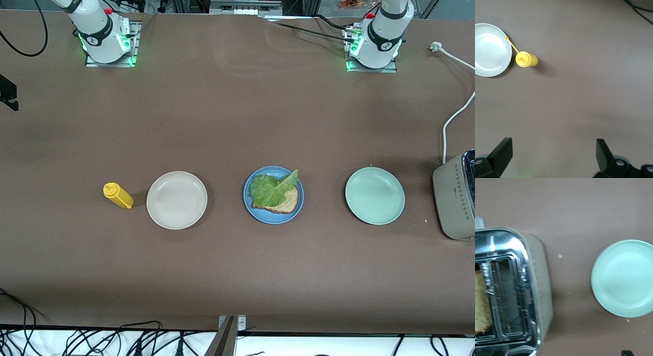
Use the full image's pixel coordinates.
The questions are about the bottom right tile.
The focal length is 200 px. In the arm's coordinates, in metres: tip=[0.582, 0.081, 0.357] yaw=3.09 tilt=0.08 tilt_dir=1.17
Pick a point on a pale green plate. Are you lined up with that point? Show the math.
Pale green plate: pixel (630, 278)
Going straight down, the gripper lands at: (576, 280)
Gap right in the image ~ 0.144 m
Gap up in the image ~ 0.005 m
Image right, in the arm's axes = (cos(yaw), sin(yaw)) = (cos(3.09), sin(3.09)) = (-0.999, 0.052)
Image up, in the arm's axes = (-sin(yaw), cos(yaw)) = (-0.052, -0.999)
Move = gap right * image right + gap up * image up = 0.144 * (-0.999, 0.052) + 0.005 * (-0.052, -0.999) = (-0.144, 0.002) m
New position = tip + move = (0.582, 0.081) + (-0.144, 0.002) = (0.438, 0.083) m
Distance to move = sqrt((-0.144)**2 + 0.002**2) = 0.144 m
Lined up (within 0.02 m)? 0.144 >= 0.02, so no
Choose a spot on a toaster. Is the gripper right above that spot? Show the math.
Toaster: pixel (536, 283)
Going straight down, the gripper lands at: (576, 280)
Gap right in the image ~ -0.067 m
Gap up in the image ~ 0.024 m
Image right, in the arm's axes = (cos(yaw), sin(yaw)) = (cos(3.09), sin(3.09)) = (-0.999, 0.052)
Image up, in the arm's axes = (-sin(yaw), cos(yaw)) = (-0.052, -0.999)
Move = gap right * image right + gap up * image up = -0.067 * (-0.999, 0.052) + 0.024 * (-0.052, -0.999) = (0.066, -0.027) m
New position = tip + move = (0.582, 0.081) + (0.066, -0.027) = (0.648, 0.054) m
Distance to move = sqrt(0.066**2 + (-0.027)**2) = 0.071 m
Lined up (within 0.02 m)? 0.071 >= 0.02, so no
